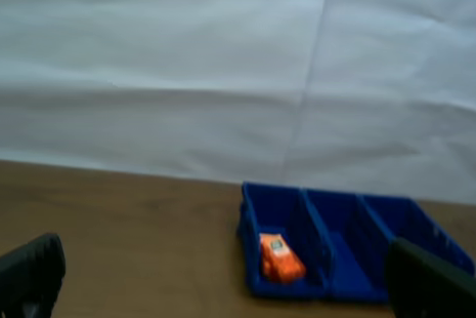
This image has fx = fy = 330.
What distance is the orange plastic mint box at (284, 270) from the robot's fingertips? around 0.365 m
